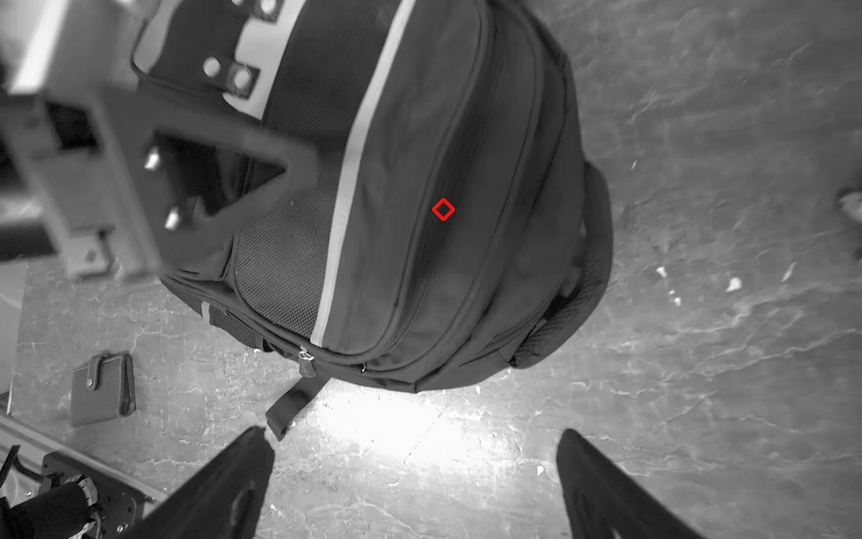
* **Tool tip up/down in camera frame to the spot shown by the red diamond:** up
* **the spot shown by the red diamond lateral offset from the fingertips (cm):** 1.9 right
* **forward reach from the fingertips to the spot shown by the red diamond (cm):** 11.2
